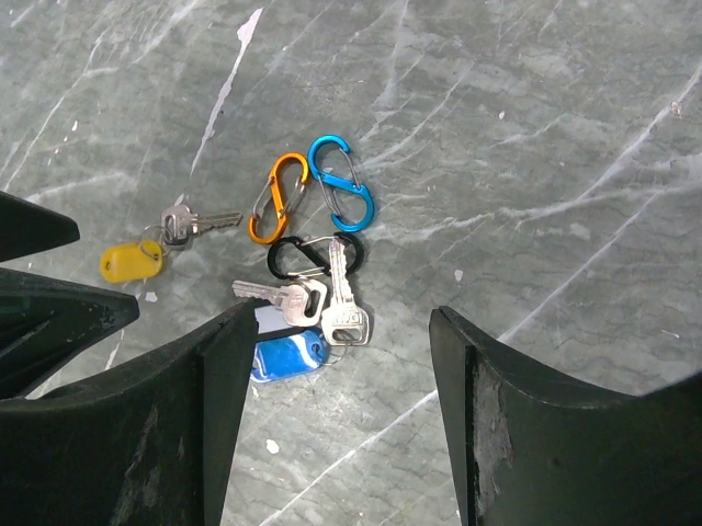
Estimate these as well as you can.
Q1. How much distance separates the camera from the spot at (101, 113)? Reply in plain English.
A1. Roughly 0.273 metres.

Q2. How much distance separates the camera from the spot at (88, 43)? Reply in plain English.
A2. Roughly 0.280 metres.

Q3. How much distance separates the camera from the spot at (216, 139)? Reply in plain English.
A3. Roughly 0.244 metres.

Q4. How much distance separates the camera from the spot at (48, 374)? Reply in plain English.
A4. Roughly 0.172 metres.

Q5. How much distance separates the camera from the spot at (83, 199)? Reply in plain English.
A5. Roughly 0.275 metres.

